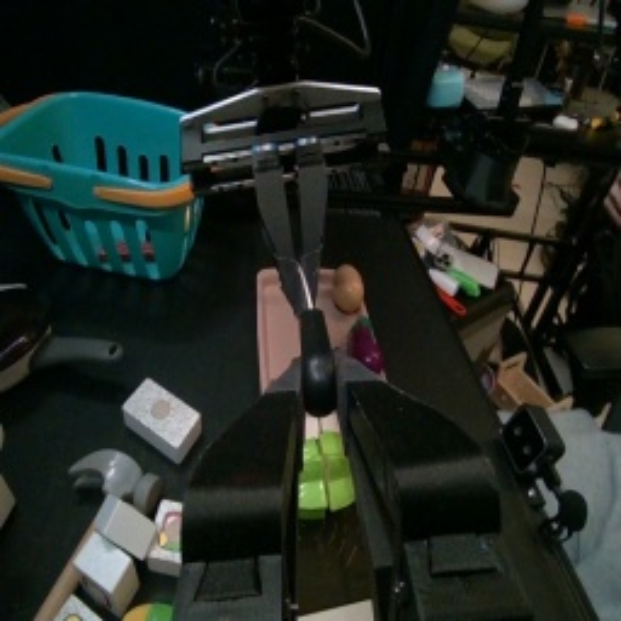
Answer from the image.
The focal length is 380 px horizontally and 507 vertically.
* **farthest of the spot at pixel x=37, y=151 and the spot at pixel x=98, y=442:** The spot at pixel x=37, y=151.
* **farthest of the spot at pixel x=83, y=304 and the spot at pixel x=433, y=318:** The spot at pixel x=433, y=318.
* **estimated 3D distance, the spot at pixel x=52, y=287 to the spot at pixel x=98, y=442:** 22.7 centimetres.
